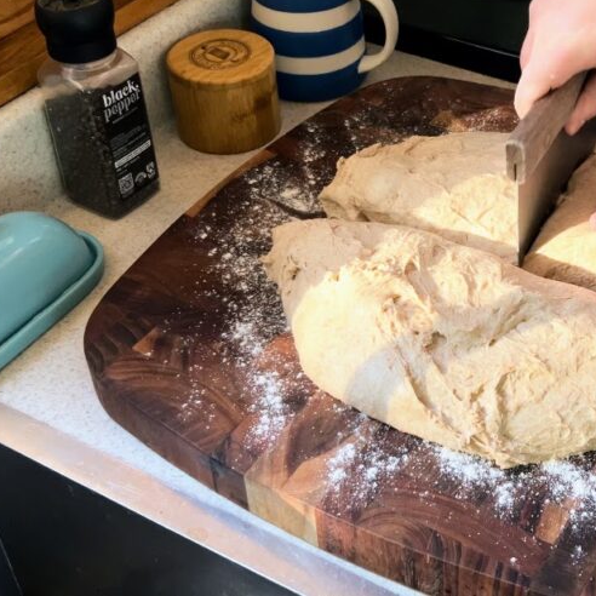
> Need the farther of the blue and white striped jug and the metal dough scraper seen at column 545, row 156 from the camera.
The blue and white striped jug is deeper.
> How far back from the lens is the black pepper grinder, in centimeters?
Roughly 105.2 centimeters.
